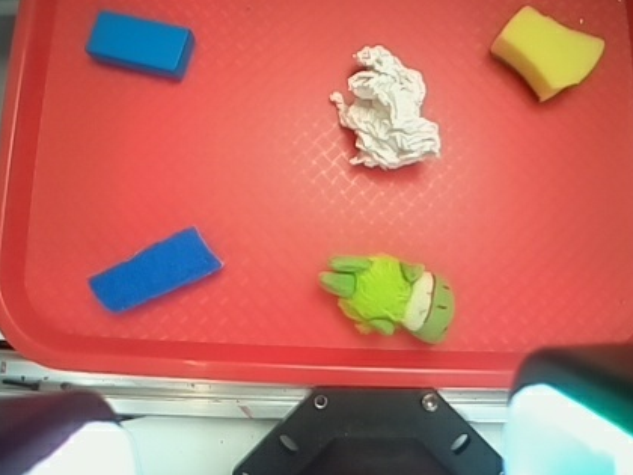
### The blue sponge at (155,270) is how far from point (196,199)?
4.7 cm

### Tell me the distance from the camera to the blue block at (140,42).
29.0 cm

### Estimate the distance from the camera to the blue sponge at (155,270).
27.7 cm

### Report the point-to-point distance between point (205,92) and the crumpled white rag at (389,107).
11.1 cm

